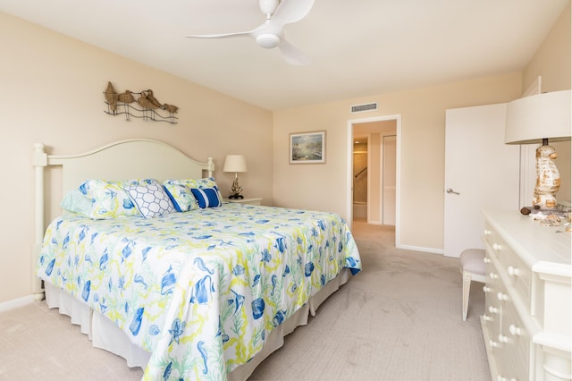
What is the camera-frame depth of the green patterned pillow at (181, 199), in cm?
274.0
